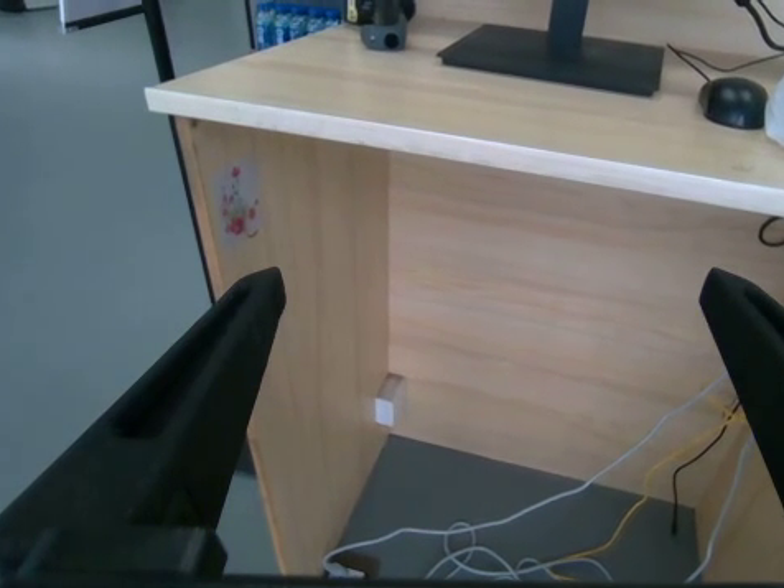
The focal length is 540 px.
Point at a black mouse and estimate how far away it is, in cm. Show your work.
Pixel: (733, 98)
Edges: (699, 97), (764, 106)
Size in pixels = sqrt((764 - 699)^2 + (106 - 97)^2) = 66 px
Physical size ≈ 5.3 cm
Distance from the camera = focal length * physical size / size in pixels = 540 * 5.3 / 66 = 43.4 cm
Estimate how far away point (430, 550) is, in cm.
105.0
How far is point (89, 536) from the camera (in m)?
0.064
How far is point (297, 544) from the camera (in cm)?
88.7
